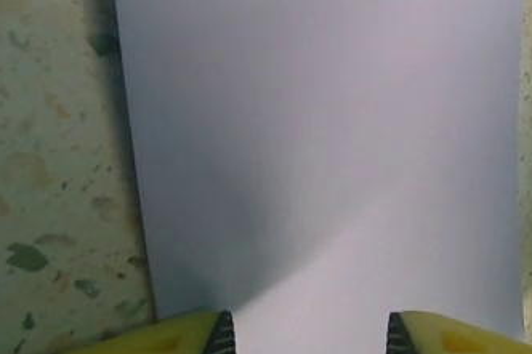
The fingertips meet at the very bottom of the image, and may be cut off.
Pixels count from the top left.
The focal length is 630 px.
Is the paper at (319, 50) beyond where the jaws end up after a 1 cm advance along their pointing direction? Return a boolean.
true
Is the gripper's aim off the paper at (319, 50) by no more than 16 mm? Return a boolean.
false
